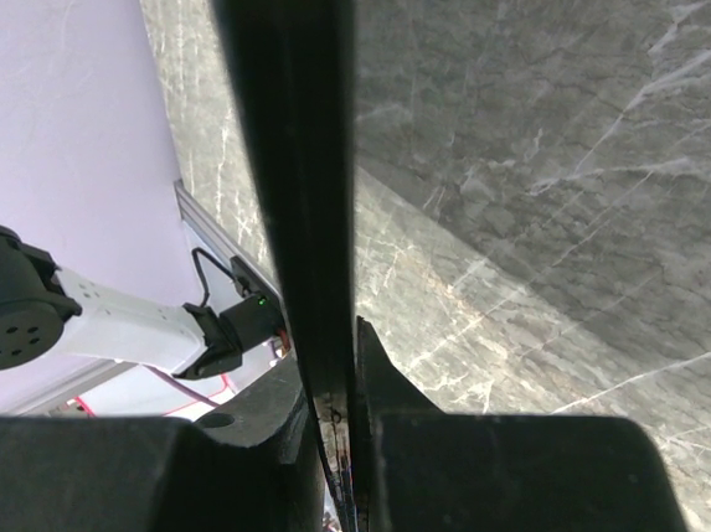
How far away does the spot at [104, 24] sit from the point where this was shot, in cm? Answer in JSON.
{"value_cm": 60.6}
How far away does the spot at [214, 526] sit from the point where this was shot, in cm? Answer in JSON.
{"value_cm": 4.0}
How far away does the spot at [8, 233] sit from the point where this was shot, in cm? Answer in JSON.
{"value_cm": 36.6}
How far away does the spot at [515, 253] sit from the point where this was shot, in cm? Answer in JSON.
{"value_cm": 28.7}
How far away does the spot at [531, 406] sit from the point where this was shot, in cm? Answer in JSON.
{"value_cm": 33.3}
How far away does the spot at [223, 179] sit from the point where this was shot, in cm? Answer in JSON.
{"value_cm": 61.7}
